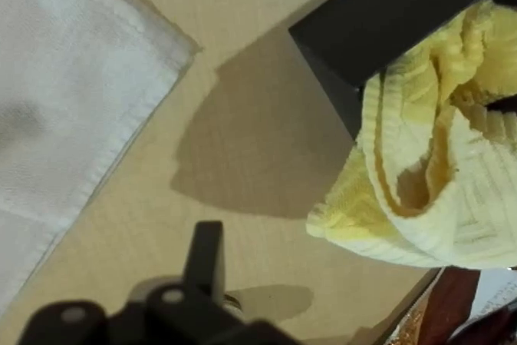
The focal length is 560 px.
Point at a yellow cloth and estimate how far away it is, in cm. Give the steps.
Pixel: (462, 170)
Edges: (438, 30), (467, 267)
Span in pixels = sqrt((467 - 438)^2 + (267 - 30)^2) = 239 px
Physical span: about 13.5 cm
Distance from the camera = focal length * physical span / span in pixels = 560 * 13.5 / 239 = 31.6 cm
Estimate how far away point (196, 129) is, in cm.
42.1
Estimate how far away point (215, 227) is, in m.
0.147
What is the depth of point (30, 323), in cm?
10.6
